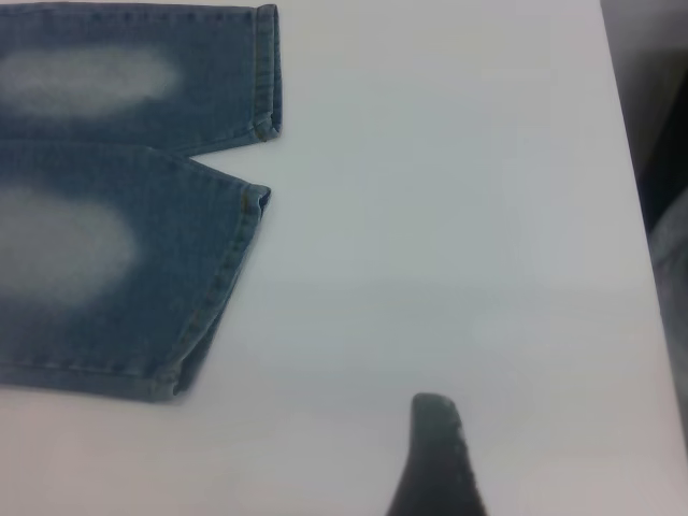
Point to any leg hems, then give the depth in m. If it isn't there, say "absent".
column 231, row 274, 0.504 metres
